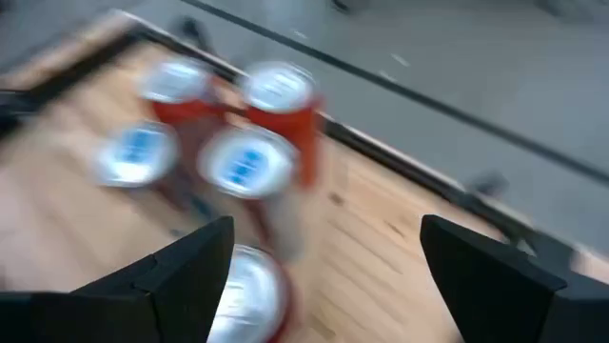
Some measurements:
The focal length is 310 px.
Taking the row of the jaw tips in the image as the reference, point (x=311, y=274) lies below it.
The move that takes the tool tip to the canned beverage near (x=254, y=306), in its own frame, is 1.3 in to the left, 2.4 in down and 1.0 in forward.
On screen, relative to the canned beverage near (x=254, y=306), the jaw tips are higher.
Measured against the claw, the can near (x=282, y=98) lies left.
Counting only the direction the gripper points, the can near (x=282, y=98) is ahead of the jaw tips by 5.6 in.
